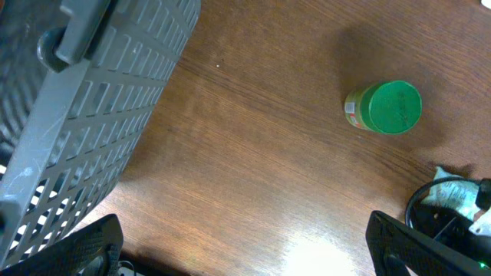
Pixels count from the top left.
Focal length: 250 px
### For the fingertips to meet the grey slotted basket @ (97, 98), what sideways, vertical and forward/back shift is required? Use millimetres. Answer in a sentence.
For the tool tip to get to the grey slotted basket, move it 109 millimeters left, 19 millimeters up and 106 millimeters forward.

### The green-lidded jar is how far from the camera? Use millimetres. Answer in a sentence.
Relative to the camera, the green-lidded jar sits at a depth of 304 millimeters.

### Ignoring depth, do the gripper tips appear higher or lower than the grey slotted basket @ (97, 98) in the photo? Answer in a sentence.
In the photo, the gripper tips appear lower than the grey slotted basket @ (97, 98).

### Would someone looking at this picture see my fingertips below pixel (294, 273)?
No.

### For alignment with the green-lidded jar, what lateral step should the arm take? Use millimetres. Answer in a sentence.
To line the gripper up with the green-lidded jar, it needs to move 166 millimeters right.

